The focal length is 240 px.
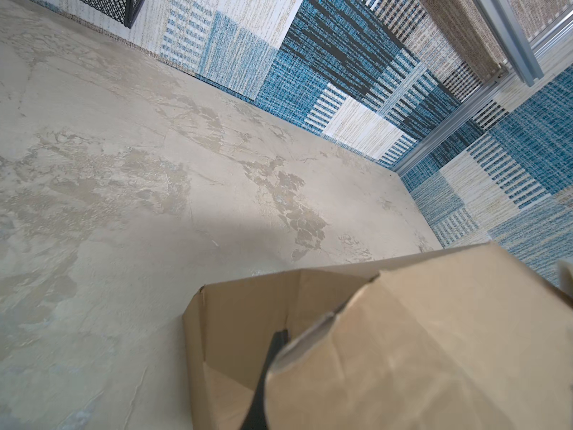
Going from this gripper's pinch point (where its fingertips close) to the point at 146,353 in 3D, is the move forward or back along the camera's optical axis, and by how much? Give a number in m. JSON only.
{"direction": "forward", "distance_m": 0.094}

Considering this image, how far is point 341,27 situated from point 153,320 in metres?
0.562

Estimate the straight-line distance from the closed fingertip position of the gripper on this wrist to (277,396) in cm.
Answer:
3.1

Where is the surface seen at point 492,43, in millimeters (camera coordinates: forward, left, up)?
(569, -503, 390)

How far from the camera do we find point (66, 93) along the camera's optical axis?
0.903 feet

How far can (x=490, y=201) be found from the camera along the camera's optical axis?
24.93 inches

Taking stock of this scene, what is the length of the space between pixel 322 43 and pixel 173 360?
21.95 inches

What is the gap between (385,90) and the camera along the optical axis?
609 mm

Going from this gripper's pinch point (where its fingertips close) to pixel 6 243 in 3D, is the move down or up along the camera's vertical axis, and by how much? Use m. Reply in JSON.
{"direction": "up", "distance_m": 0.028}

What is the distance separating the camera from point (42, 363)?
0.520ft

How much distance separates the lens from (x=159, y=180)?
28.1 centimetres

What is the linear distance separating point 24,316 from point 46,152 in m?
0.145

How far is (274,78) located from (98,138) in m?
0.374

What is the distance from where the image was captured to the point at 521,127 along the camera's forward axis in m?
0.598

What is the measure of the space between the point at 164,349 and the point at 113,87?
1.048ft

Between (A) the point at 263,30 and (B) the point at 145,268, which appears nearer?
(B) the point at 145,268

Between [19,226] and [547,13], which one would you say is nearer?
[19,226]

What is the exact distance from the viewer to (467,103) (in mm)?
685

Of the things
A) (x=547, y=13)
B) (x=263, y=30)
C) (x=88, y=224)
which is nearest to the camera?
(x=88, y=224)

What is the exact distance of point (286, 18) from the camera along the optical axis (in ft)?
1.455

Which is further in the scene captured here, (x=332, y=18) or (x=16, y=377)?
(x=332, y=18)

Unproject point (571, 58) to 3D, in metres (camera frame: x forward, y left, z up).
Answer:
(0.542, -0.659, 0.336)

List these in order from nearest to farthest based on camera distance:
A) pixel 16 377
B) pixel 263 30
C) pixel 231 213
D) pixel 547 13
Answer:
pixel 16 377 → pixel 231 213 → pixel 263 30 → pixel 547 13

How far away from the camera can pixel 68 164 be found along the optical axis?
234 mm

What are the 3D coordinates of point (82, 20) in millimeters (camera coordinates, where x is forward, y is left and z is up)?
(366, 317, 283)

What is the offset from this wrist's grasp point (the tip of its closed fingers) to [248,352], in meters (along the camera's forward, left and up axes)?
(0.036, 0.020, -0.021)

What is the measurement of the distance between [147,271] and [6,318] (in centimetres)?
8.5
